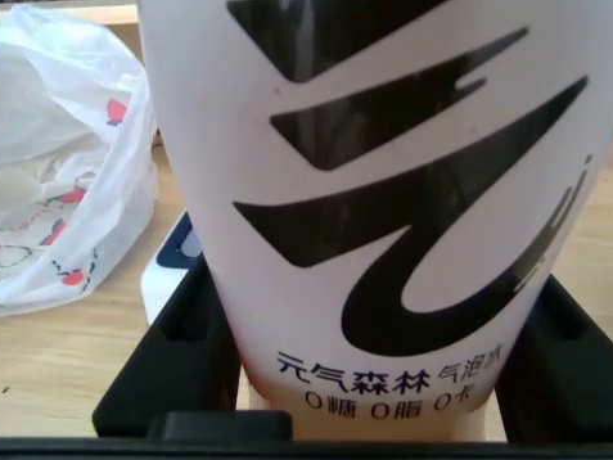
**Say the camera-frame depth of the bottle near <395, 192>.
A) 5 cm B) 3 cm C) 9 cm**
A)

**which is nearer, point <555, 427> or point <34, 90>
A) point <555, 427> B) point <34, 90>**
A)

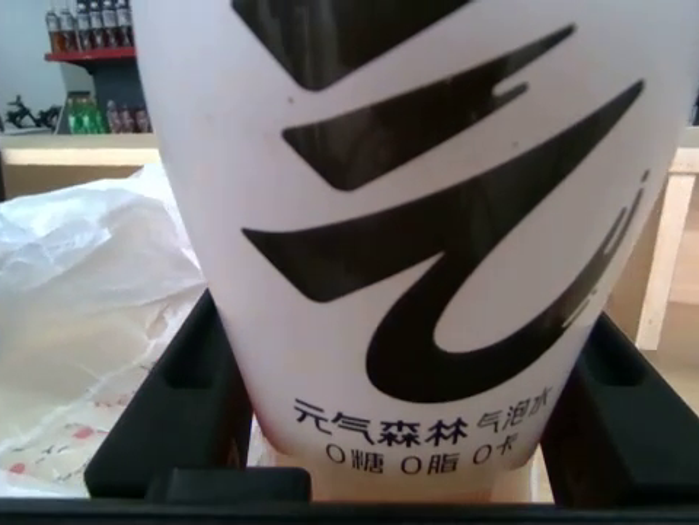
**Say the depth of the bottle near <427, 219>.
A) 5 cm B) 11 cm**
A)

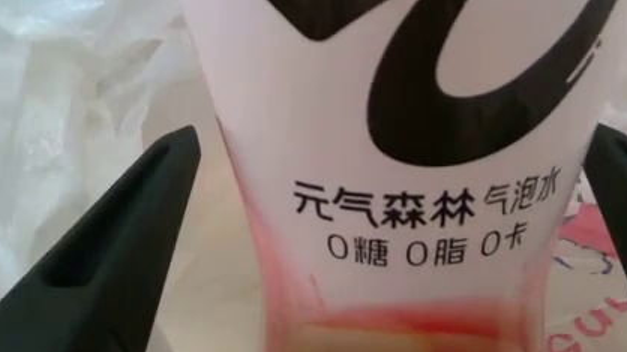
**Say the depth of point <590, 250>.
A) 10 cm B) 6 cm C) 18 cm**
C)

